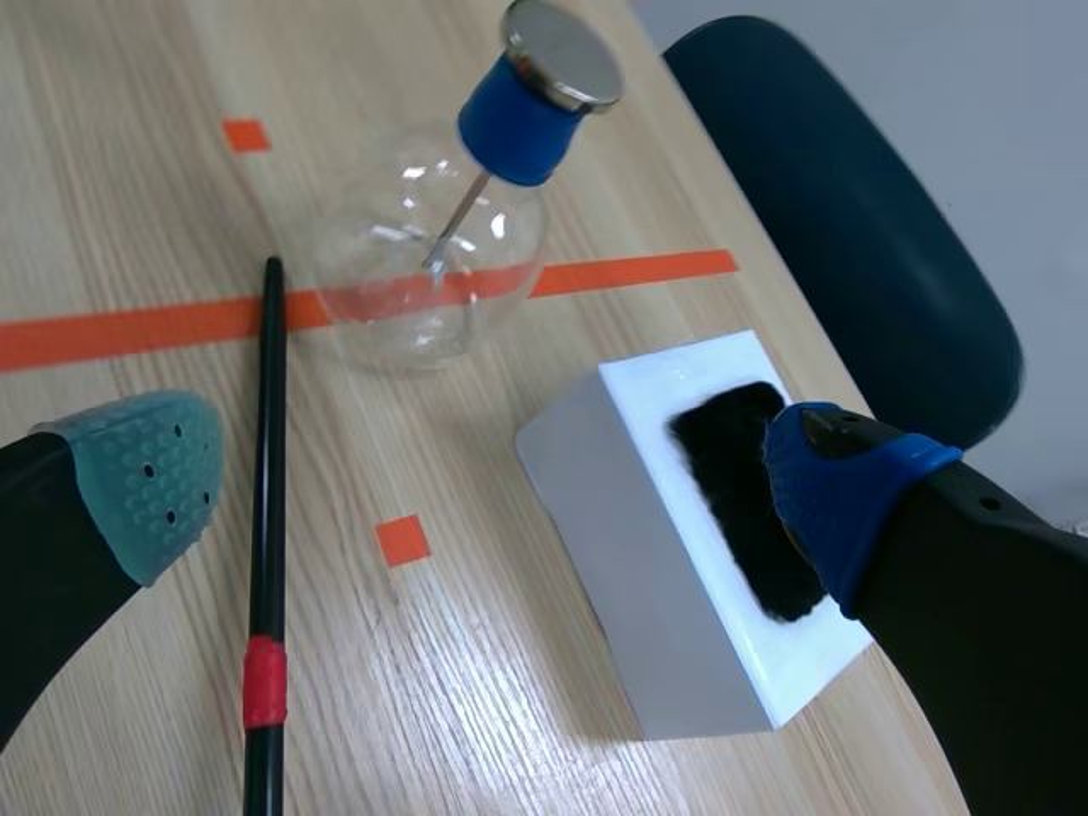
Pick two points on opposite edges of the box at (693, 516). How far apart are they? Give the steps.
Real span ≈ 15.3 cm
Opposite edges: (624, 360), (786, 724)
Span in the image = √((786 - 624)² + (724 - 360)²) = 398 px
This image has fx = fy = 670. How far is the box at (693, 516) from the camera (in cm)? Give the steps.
Distance from the camera = focal length · real span / span in the image = 670 · 15.3 / 398 = 25.8 cm
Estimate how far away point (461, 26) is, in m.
0.46
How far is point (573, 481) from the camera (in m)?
0.30
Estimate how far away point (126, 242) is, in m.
0.28
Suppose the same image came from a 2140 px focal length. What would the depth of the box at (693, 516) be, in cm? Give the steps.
Distance from the camera = focal length · real span / span in the image = 2140 · 15.3 / 398 = 82.3 cm
